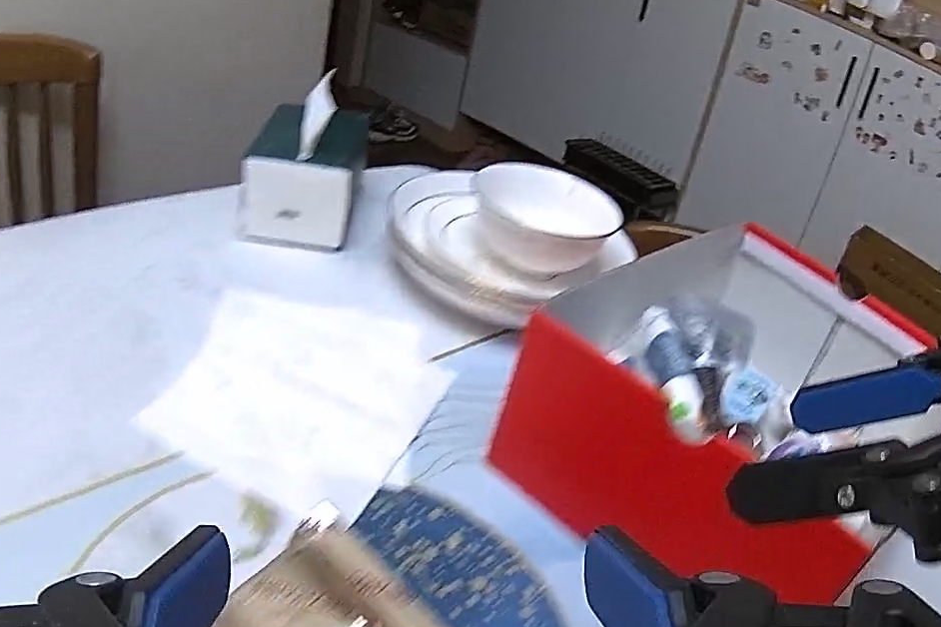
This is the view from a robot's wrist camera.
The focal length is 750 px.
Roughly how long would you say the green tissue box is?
0.140 meters
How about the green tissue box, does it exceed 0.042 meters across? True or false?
true
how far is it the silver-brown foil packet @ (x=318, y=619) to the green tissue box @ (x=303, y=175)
0.377 meters
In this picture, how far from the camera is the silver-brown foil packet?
0.283 meters
